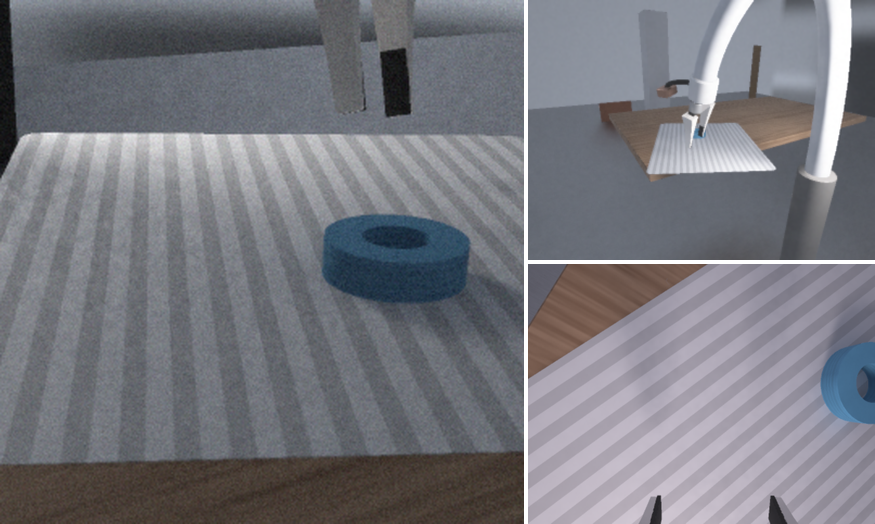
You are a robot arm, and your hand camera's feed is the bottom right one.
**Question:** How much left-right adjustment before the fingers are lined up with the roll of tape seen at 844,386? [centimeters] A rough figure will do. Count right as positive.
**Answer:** +10

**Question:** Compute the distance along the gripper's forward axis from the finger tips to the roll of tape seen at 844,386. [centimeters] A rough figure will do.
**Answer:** 6

